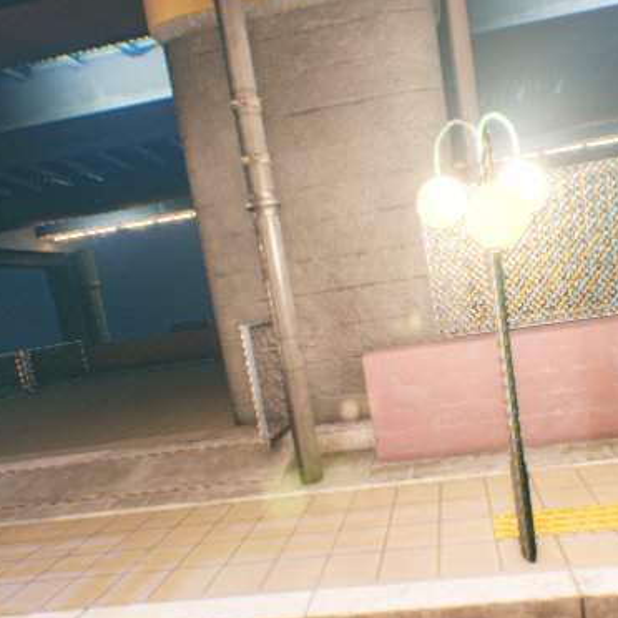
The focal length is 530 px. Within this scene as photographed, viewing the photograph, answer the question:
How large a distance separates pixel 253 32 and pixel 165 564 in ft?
17.7

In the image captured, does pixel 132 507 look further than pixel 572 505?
Yes

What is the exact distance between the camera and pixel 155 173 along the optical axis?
29.3 meters

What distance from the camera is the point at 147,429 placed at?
24.3ft

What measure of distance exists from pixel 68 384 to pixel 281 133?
41.0 ft

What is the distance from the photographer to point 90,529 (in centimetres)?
452

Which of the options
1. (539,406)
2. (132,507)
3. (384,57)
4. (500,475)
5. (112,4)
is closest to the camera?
(500,475)

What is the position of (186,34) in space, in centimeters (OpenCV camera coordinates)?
(-127, -298, 642)

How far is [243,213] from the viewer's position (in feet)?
21.0

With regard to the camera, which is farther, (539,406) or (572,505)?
(539,406)

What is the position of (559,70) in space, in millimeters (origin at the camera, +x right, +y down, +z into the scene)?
(10779, -10127, 22408)

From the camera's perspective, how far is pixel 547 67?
2220 centimetres

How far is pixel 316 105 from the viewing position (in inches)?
240

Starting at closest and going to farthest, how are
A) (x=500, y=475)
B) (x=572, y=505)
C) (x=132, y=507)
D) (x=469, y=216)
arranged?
(x=469, y=216) < (x=572, y=505) < (x=500, y=475) < (x=132, y=507)

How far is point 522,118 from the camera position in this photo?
24.6 metres

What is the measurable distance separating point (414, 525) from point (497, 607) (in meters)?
1.00

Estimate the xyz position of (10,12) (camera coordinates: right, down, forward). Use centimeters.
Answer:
(-558, -562, 1184)

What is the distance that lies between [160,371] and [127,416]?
271 inches

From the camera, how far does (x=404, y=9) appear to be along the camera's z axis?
5.82 m

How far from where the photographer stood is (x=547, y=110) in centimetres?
2426

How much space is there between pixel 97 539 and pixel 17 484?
2030mm

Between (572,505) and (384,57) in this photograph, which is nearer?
(572,505)

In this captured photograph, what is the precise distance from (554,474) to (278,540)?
2.09 metres
